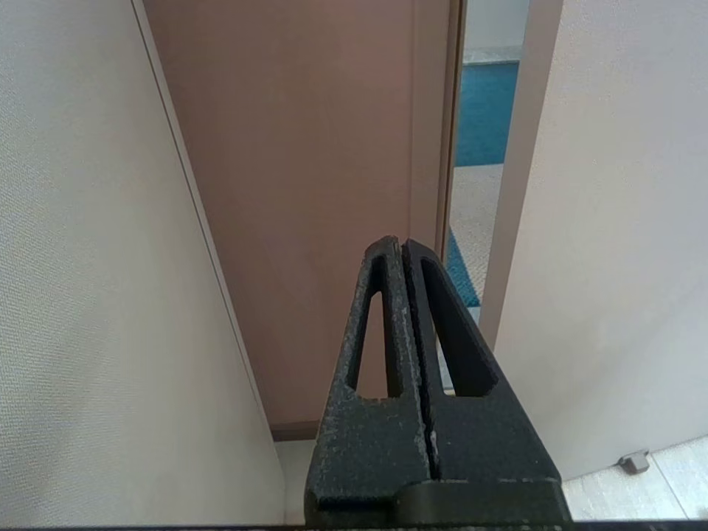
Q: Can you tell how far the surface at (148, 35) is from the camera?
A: 50.7 centimeters
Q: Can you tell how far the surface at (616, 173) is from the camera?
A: 51.2 centimeters
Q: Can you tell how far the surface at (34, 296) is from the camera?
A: 26.9 centimeters
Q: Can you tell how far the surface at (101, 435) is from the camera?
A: 31.8 centimeters
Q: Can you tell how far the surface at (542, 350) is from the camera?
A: 67.3 centimeters
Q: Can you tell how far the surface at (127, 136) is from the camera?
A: 42.3 centimeters
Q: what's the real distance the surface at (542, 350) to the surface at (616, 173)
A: 27.1 centimeters
